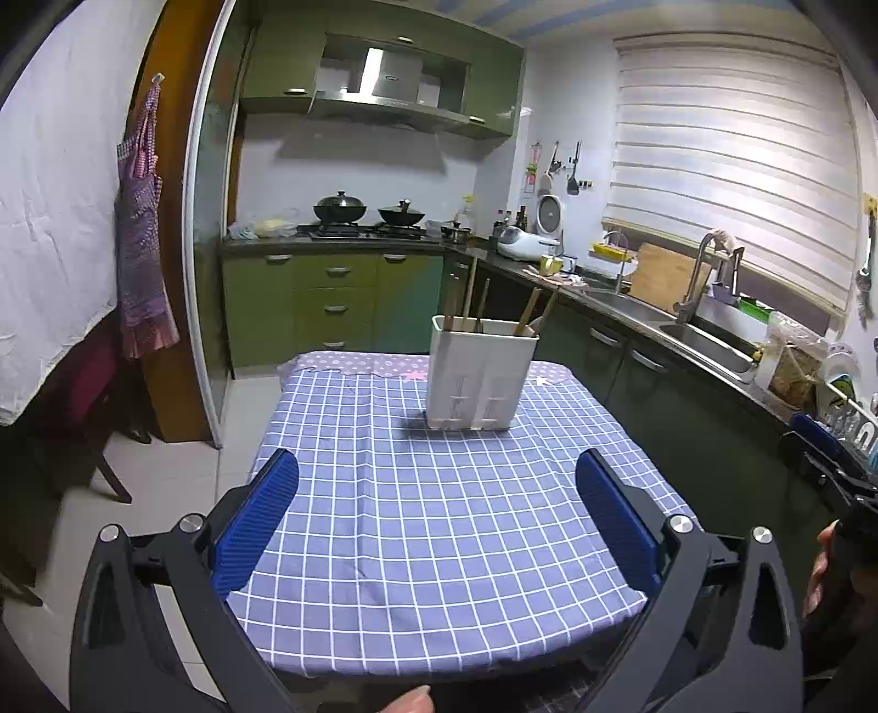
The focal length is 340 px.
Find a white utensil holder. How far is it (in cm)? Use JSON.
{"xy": [479, 379], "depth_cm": 46.8}
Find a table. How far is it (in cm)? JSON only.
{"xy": [439, 549], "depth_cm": 31.2}
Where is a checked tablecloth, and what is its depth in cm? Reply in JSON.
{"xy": [417, 521], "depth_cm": 34.3}
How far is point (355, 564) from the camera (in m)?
0.280
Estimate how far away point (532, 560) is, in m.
0.304
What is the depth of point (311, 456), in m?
0.410
